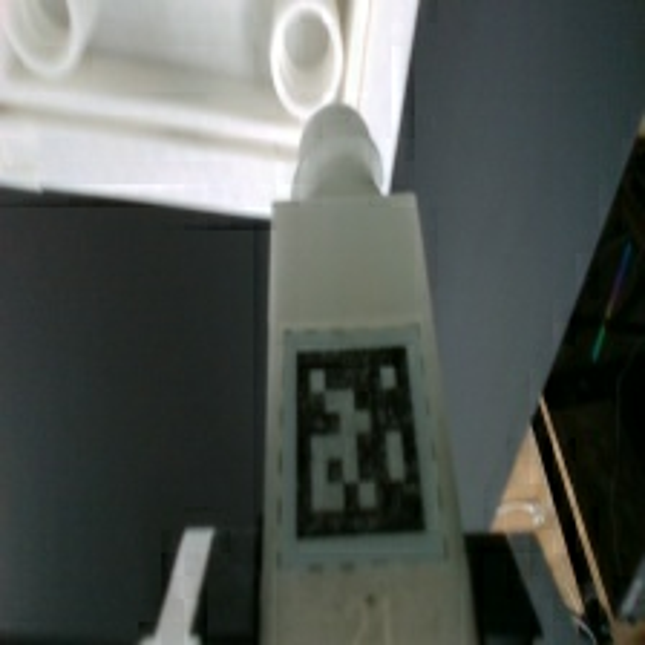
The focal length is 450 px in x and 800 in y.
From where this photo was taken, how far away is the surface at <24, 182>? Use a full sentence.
From where the picture was taken, the surface at <24, 182> is about 8.5 inches away.
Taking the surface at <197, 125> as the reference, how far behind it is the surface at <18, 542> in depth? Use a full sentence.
Taking the surface at <197, 125> as the reference, the surface at <18, 542> is farther away by 5.8 inches.
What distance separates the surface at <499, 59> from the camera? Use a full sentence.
The range from the camera to the surface at <499, 59> is 9.4 inches.
